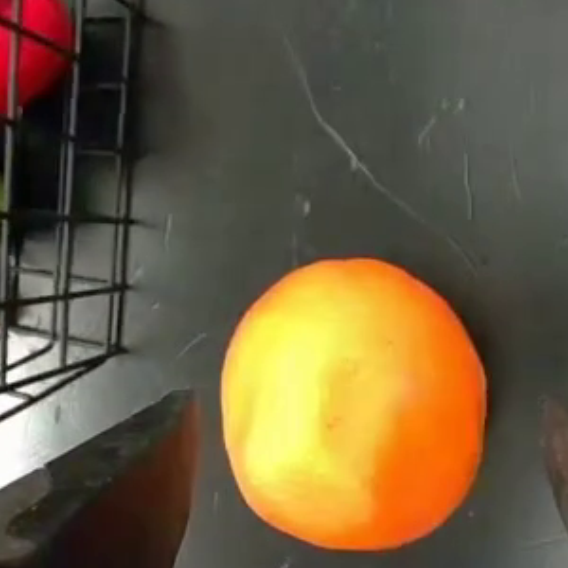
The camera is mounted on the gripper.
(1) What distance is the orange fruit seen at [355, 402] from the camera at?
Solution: Somewhere near 12.6cm.
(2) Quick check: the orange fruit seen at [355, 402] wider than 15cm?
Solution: No.
